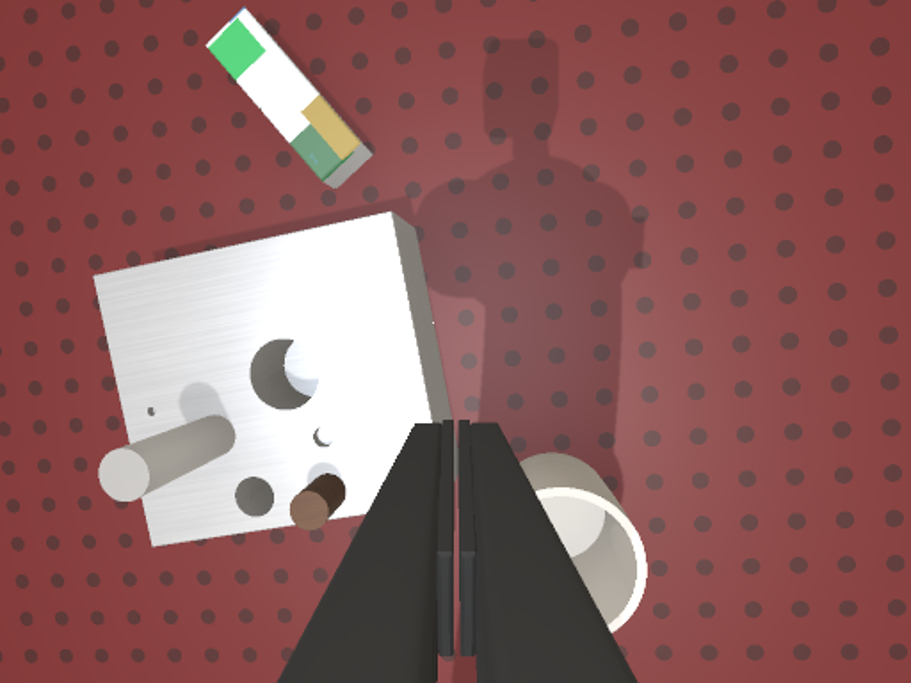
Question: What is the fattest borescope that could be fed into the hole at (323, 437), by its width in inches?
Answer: 0.4

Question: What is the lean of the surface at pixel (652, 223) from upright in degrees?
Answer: 90

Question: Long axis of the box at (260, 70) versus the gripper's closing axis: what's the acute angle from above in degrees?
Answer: 49

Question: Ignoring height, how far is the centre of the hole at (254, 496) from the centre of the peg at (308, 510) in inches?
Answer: 1.4

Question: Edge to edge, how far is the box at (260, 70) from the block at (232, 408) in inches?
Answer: 1.2

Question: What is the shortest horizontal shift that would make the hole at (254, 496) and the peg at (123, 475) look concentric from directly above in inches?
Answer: 1.4

